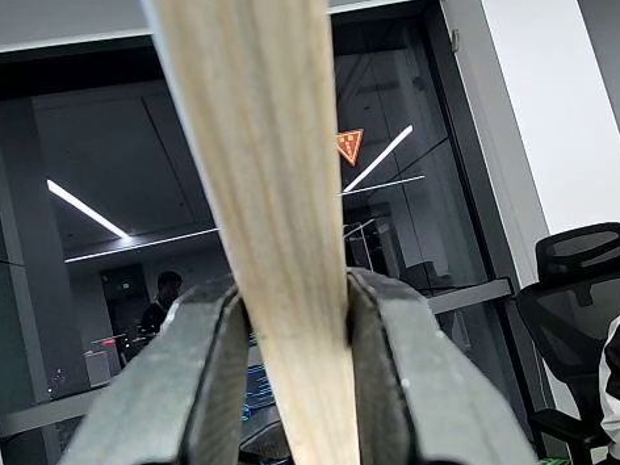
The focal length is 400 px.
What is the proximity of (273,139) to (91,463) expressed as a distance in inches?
2.16

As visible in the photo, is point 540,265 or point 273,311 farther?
point 540,265

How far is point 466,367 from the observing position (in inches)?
2.47

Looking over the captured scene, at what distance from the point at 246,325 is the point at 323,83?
52 mm

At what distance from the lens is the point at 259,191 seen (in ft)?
0.233

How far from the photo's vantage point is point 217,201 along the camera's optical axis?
71 millimetres

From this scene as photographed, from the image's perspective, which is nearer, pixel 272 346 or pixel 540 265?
pixel 272 346

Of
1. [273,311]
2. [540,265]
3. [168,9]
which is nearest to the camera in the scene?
[168,9]

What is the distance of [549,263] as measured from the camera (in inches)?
54.07

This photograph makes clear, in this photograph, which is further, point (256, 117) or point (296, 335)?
point (296, 335)

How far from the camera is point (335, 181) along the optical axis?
0.072 m

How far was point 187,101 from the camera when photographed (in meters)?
0.065

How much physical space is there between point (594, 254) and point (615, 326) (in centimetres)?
44.0

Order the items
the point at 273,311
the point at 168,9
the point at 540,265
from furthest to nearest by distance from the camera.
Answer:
the point at 540,265
the point at 273,311
the point at 168,9

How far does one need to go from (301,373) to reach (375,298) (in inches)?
1.24

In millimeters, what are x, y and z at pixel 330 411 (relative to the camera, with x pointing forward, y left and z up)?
(104, -5, -48)

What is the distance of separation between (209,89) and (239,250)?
1.11 inches

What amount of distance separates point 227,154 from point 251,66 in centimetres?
1.4

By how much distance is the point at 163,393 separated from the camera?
0.190 ft

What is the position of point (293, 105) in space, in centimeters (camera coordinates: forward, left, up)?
(6.7, 0.3, 2.1)

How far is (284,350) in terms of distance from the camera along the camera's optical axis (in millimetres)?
90

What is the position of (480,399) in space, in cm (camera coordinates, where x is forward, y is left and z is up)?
(5.9, -2.6, -2.5)

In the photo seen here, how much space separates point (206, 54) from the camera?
6.2 centimetres
